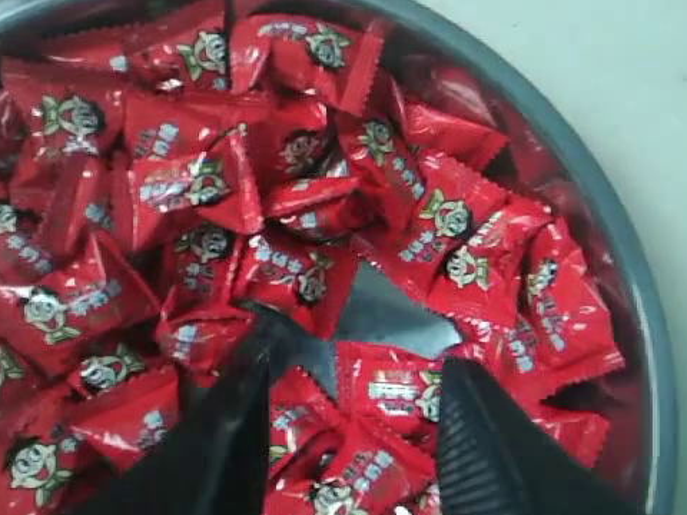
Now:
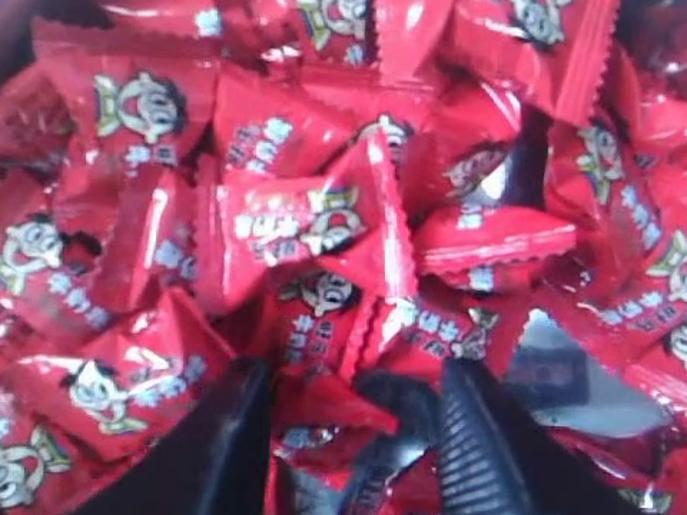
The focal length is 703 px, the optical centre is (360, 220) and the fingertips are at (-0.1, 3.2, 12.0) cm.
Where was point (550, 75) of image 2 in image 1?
[335, 85]
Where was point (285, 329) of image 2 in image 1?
[180, 275]
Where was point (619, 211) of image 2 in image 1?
[391, 172]
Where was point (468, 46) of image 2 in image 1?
[283, 69]
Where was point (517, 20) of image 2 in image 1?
[312, 53]
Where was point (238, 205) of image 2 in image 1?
[141, 179]
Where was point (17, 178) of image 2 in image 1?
out of view
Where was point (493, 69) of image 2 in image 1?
[300, 83]
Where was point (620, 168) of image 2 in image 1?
[391, 146]
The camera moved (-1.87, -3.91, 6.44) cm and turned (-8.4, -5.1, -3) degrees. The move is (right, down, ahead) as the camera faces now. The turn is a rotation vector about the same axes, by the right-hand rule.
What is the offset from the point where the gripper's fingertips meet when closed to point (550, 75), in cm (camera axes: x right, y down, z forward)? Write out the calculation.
Match in image 1: (335, 85)
Lens distortion: small
With the camera's turn undone = (335, 85) rotated by (8.4, 5.1, 3) degrees = (408, -26)
Parallax in x = 408 - 550 = -142 px
Pixels from centre = 408 - 360 = 48 px
Depth = (focal length × move right - pixels from centre × move ahead) / parallax = (703 × (-1.87) - 48 × 6.44) / (-142) = (-1314.61 - 309.12) / (-142) = -1623.73 / (-142) = 11.4 cm
Right of the camera = (x - centre x) × depth / focal length = (550 - 360) × 11.4 / 703 = 3.1 cm
Down from the camera = (y - centre y) × depth / focal length = (75 - 220) × 11.4 / 703 = -2.4 cm
Offset = (right, down, depth) - fingertips = (3.1, -2.4, 11.4) - (-0.1, 3.2, 12.0) = (3.2, -5.6, -0.6) cm
Would the fingertips close on that exact spot? no
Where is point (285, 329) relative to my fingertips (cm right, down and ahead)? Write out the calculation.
Match in image 1: (180, 275)
Lens distortion: small
With the camera's turn undone = (180, 275) rotated by (8.4, 5.1, 3) degrees = (246, 164)
Parallax in y = 164 - 329 = -165 px
Pixels from centre = 164 - 220 = -56 px
Depth = (focal length × move down - pixels from centre × move ahead) / parallax = (703 × (-3.91) - (-56) × 6.44) / (-165) = (-2748.73 - (-360.64)) / (-165) = -2388.09 / (-165) = 14.5 cm
Right of the camera = (x - centre x) × depth / focal length = (285 - 360) × 14.5 / 703 = -1.5 cm
Down from the camera = (y - centre y) × depth / focal length = (329 - 220) × 14.5 / 703 = 2.2 cm
Offset = (right, down, depth) - fingertips = (-1.5, 2.2, 14.5) - (-0.1, 3.2, 12.0) = (-1.4, -1.0, 2.5) cm
Would the fingertips close on that exact spot? no
